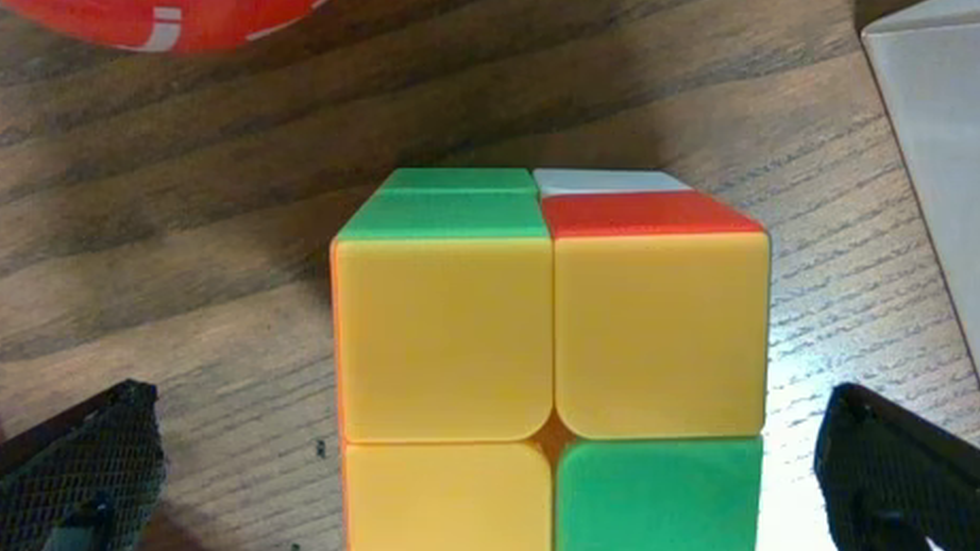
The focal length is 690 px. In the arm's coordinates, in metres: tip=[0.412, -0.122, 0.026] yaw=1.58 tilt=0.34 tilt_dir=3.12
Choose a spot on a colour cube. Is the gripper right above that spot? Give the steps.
Colour cube: at (551, 292)
Going straight down, the gripper lands at: (473, 422)
Gap right in the picture ~ 0.008 m
Gap up in the picture ~ 0.023 m
Picture right, in the arm's axes = (cos(yaw), sin(yaw)) = (cos(1.58), sin(1.58)) = (-0.009, 1.000)
Picture up, in the arm's axes = (-sin(yaw), cos(yaw)) = (-1.000, -0.009)
Move = gap right * picture right + gap up * picture up = 0.008 * (-0.009, 1.000) + 0.023 * (-1.000, -0.009) = (-0.023, 0.008) m
Goal = tip + move = (0.412, -0.122) + (-0.023, 0.008) = (0.389, -0.114) m
Distance to move = sqrt((-0.023)**2 + 0.008**2) = 0.024 m
Lined up (within 0.02 m)? 0.024 >= 0.02, so no
